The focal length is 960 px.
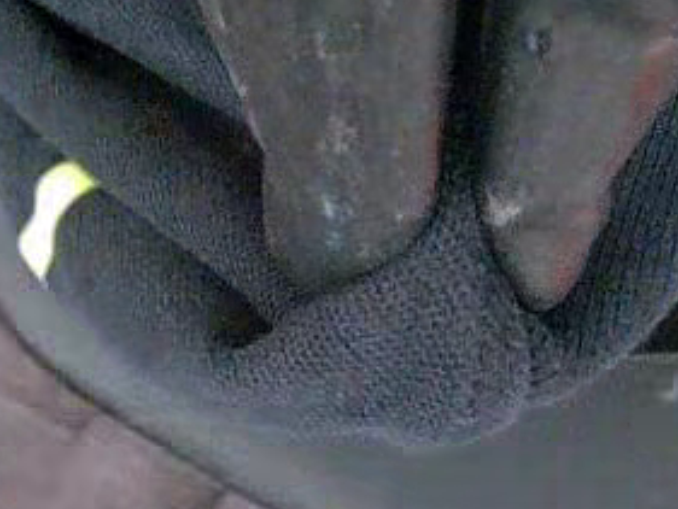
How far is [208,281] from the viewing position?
0.103 meters

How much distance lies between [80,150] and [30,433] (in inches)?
32.04

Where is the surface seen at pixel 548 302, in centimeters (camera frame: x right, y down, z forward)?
(1.8, 0.4, 8.3)

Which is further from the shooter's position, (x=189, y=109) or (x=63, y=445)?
(x=63, y=445)

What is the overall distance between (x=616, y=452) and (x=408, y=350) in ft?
1.236

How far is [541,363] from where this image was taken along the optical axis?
0.270 feet

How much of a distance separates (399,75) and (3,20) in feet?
0.274

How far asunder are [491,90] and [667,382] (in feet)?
1.246

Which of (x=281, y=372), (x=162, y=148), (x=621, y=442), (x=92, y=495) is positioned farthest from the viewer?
(x=92, y=495)

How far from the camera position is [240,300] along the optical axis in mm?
101

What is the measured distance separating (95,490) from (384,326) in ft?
2.813

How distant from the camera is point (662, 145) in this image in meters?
0.083

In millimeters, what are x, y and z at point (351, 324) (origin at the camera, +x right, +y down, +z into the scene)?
(1, 6, 79)

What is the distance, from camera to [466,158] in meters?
0.075

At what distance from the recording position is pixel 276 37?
6.2 cm

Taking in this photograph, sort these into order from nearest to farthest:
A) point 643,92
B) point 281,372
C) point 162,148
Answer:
point 643,92
point 281,372
point 162,148

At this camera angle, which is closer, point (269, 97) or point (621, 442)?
point (269, 97)

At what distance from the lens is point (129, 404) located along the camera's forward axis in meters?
0.427

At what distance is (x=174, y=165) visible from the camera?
10.8 cm

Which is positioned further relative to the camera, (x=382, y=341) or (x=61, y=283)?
(x=61, y=283)

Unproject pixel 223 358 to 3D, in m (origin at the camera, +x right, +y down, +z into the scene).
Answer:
(-0.011, 0.010, 0.095)

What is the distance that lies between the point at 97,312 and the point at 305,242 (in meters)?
0.042

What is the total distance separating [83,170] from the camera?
0.384ft
